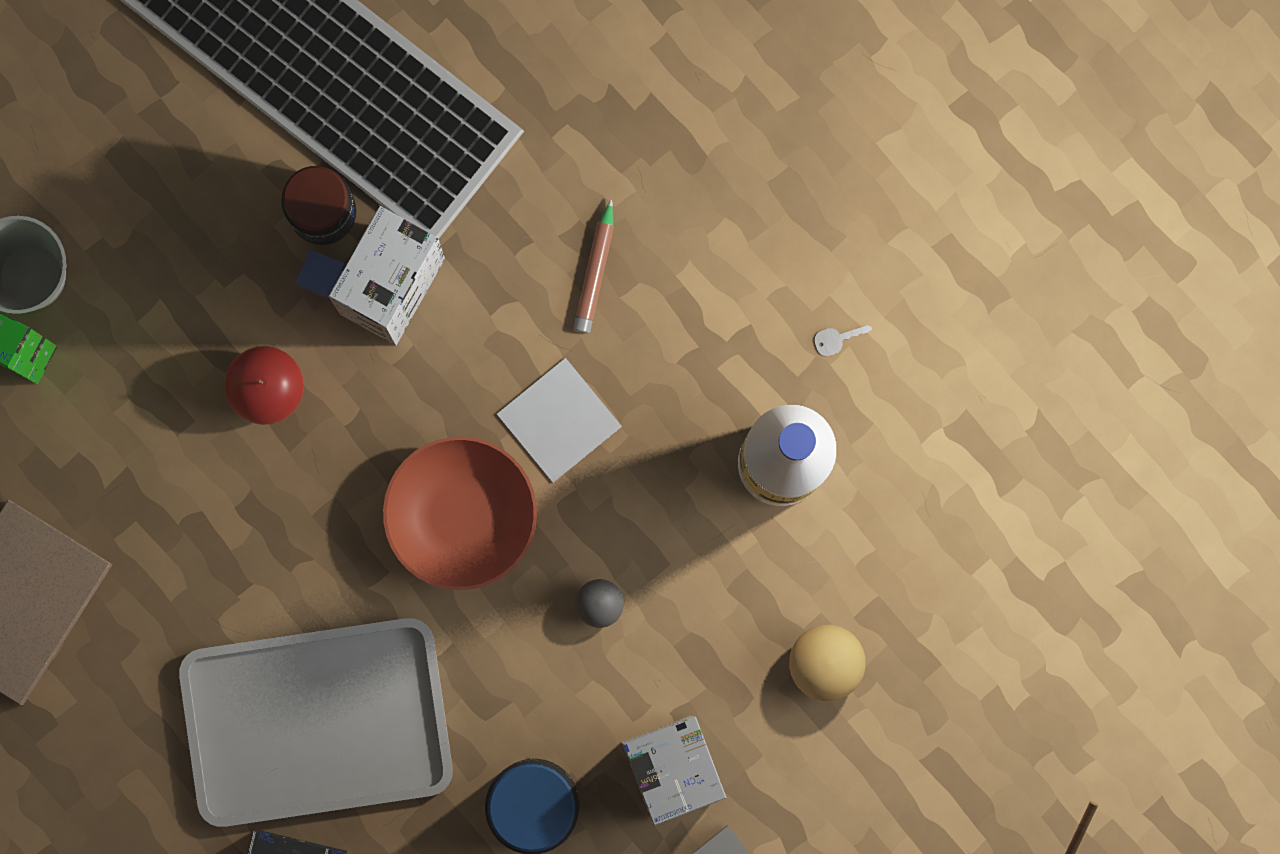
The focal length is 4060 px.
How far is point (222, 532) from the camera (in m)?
3.576
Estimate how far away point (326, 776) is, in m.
3.559
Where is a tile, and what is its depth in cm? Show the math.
Location: (559, 420)
Edge pixels: (531, 386), (587, 454)
Apparent size = sqrt((587 - 531)^2 + (454 - 386)^2) = 88 px
Physical size: about 7.8 cm
Distance = focal length * physical size / apparent size = 4060 * 7.8 / 88 = 359.9 cm
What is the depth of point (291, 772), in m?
3.559
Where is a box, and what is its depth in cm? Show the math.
Location: (387, 275)
Edge pixels: (360, 324), (415, 226)
Apparent size = sqrt((415 - 360)^2 + (324 - 226)^2) = 112 px
Physical size: about 9.6 cm
Distance = focal length * physical size / apparent size = 4060 * 9.6 / 112 = 348.0 cm
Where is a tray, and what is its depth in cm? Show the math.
Location: (315, 722)
Edge pixels: (189, 741), (442, 703)
Apparent size = sqrt((442 - 189)^2 + (741 - 703)^2) = 256 px
Physical size: about 22.4 cm
Distance = focal length * physical size / apparent size = 4060 * 22.4 / 256 = 355.2 cm
